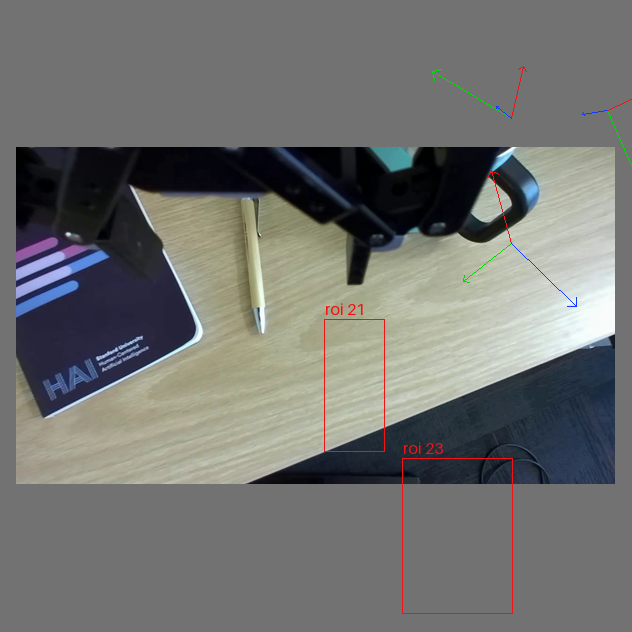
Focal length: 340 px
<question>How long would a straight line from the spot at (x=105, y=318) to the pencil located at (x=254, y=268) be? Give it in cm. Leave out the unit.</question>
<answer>12.4</answer>
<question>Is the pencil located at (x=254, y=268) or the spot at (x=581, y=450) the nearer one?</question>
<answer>pencil located at (x=254, y=268)</answer>
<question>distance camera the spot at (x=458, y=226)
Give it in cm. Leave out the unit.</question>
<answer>10.7</answer>
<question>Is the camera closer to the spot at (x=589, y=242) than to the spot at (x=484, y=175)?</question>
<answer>No</answer>
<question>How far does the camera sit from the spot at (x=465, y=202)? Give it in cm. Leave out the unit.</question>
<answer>9.6</answer>
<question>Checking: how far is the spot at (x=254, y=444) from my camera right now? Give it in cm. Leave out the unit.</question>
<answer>27.6</answer>
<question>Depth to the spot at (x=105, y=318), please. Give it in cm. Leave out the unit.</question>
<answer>27.4</answer>
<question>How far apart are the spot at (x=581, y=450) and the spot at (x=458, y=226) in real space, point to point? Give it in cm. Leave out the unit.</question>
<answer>141.6</answer>
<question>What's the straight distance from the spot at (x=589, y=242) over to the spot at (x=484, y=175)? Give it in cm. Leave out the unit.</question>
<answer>31.2</answer>
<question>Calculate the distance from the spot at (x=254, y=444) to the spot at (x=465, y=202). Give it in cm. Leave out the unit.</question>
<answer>24.3</answer>
